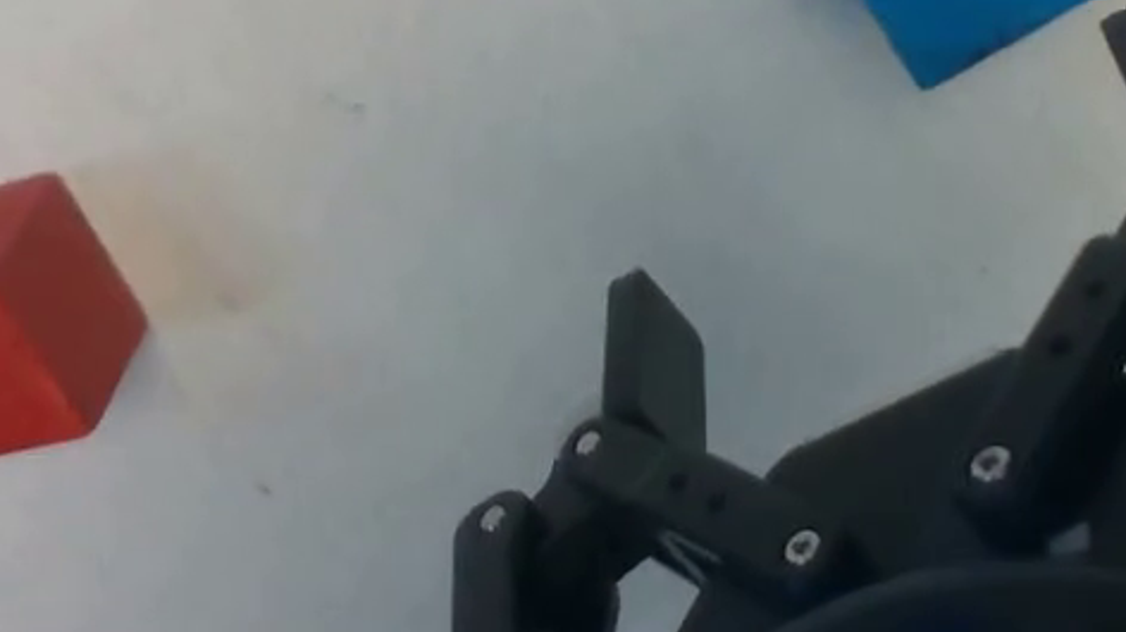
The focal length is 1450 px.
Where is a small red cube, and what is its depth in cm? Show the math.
Position in the image: (41, 311)
Edges: (44, 175), (44, 442)
Span in pixels = 442 - 175 = 267 px
Actual span ≈ 6.8 cm
Depth = focal length · actual span / span in pixels = 1450 · 6.8 / 267 = 36.9 cm
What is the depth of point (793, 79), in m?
0.36
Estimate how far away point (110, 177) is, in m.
0.38
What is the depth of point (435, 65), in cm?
35.7
